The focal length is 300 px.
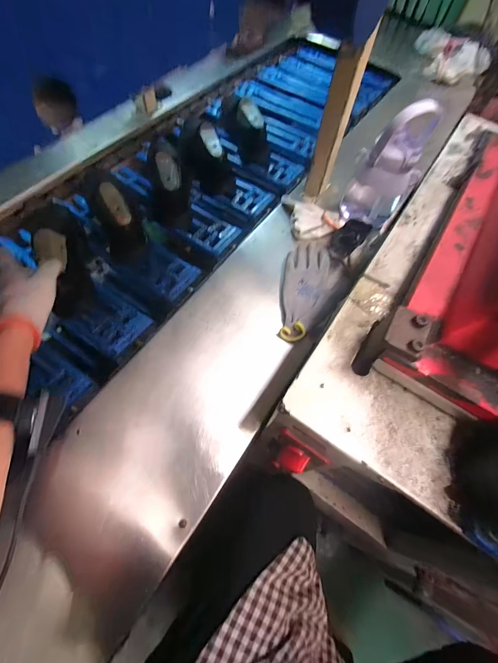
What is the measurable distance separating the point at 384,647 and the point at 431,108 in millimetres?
1394

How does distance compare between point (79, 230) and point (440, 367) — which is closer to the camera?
point (440, 367)

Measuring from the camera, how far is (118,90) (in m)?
0.206

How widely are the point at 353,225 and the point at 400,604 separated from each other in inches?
44.58

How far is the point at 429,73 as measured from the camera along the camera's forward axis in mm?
983

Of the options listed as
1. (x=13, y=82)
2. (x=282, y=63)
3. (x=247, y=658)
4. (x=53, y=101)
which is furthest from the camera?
(x=282, y=63)

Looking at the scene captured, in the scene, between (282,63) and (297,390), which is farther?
(282,63)

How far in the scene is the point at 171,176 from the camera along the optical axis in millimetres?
588

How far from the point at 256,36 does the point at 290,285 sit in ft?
3.506

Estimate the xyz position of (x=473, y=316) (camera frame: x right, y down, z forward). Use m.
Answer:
(0.206, -0.015, 0.271)

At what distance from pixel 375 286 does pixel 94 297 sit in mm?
570

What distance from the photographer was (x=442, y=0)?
1162 mm

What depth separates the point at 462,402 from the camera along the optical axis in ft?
0.910

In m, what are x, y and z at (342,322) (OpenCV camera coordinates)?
(0.111, -0.012, 0.354)

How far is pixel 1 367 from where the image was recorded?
0.339 metres

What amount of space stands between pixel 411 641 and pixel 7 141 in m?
1.384

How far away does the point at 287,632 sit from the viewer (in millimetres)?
441

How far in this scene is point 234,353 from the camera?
0.494m

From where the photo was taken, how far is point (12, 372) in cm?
35.0

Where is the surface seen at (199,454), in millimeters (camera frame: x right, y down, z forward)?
(-69, 172, 427)

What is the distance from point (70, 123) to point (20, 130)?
0.109 ft

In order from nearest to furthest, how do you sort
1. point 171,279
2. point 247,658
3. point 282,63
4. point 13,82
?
point 13,82, point 247,658, point 171,279, point 282,63

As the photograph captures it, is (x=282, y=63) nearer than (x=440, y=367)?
No
